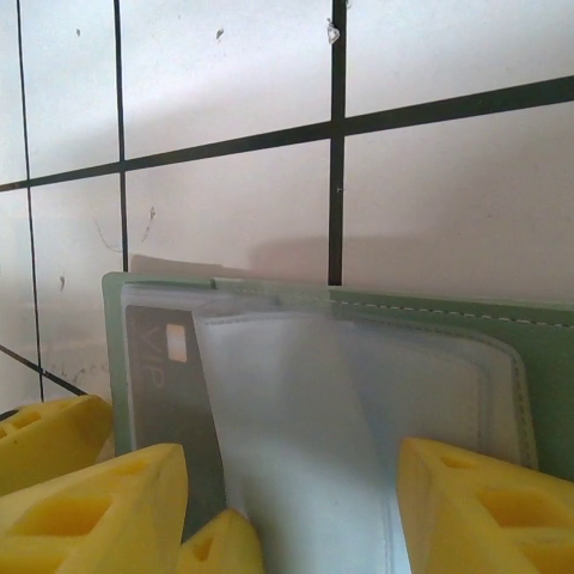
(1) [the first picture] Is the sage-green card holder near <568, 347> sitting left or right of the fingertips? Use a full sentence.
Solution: Compared with the jaws, the sage-green card holder near <568, 347> is off to the right.
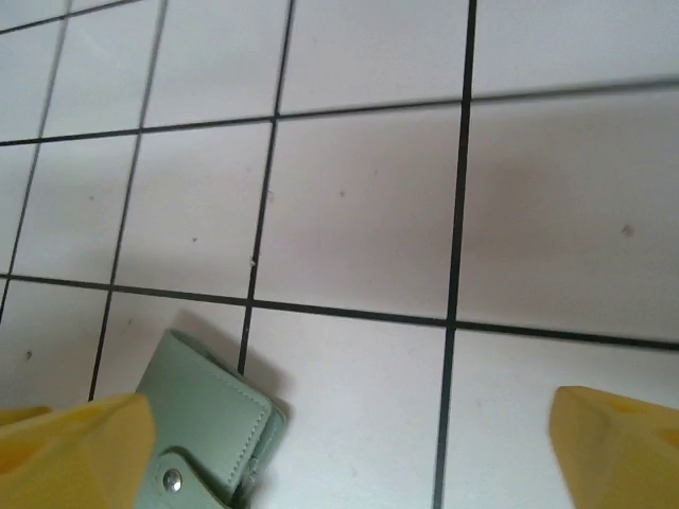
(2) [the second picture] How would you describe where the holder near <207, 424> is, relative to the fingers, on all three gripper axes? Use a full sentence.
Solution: The hand-frame displacement from the fingertips to the holder near <207, 424> is 6.2 cm to the left, 8.0 cm down and 6.8 cm forward.
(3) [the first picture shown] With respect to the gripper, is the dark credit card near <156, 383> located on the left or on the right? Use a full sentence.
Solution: The lateral correction needed for the dark credit card near <156, 383> is to the left.
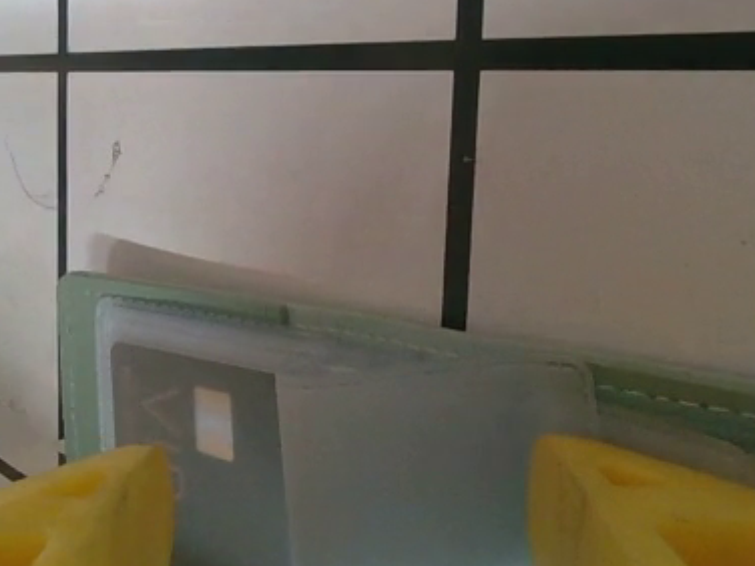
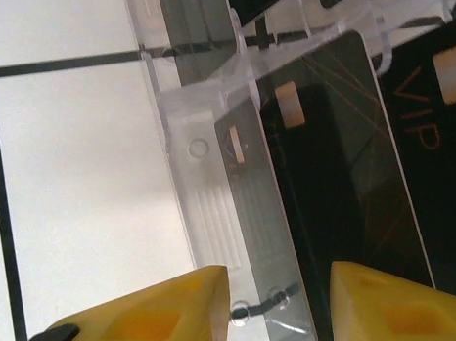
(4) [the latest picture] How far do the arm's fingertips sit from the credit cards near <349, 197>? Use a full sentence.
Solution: From the fingertips, the distance to the credit cards near <349, 197> comes to 2.7 cm.
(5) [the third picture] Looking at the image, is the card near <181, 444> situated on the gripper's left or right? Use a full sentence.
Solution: To center on the card near <181, 444>, the arm must translate left.
